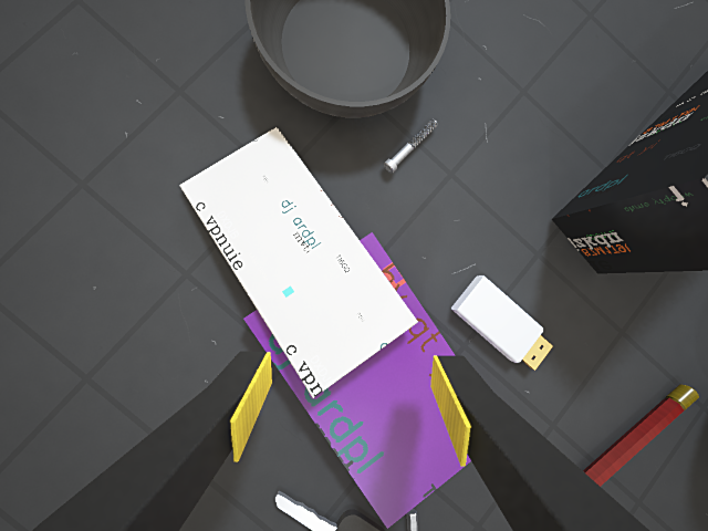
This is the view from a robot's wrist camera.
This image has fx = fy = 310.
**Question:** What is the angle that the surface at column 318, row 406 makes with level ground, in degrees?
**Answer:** ~0 deg

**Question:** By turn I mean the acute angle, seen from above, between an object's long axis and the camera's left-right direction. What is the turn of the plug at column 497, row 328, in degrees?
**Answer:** ~41 deg

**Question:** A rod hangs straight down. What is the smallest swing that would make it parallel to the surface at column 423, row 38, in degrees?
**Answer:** ~35 deg

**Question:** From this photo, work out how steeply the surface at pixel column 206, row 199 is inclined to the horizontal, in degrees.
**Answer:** ~10 deg

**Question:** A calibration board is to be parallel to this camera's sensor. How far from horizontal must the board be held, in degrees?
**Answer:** ~7 deg

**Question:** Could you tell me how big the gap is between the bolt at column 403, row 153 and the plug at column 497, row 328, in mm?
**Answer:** ~62 mm

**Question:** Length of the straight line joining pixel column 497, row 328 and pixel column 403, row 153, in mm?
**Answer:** ~90 mm

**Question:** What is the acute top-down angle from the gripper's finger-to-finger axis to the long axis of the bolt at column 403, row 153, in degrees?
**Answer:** ~47 deg

